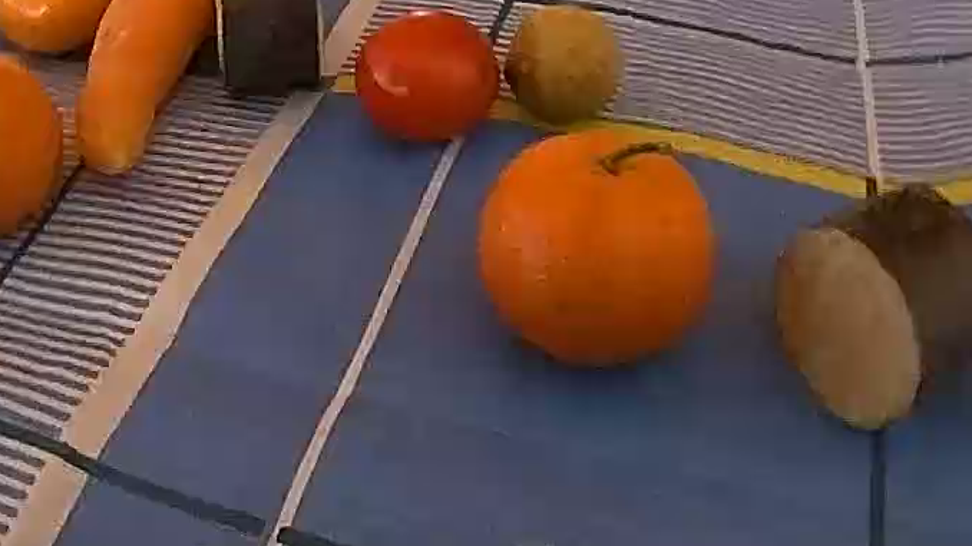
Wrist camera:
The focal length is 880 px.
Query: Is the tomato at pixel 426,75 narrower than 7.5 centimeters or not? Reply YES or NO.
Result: YES
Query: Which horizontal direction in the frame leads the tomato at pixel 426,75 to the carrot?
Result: Left
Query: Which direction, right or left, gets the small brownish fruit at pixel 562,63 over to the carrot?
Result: Left
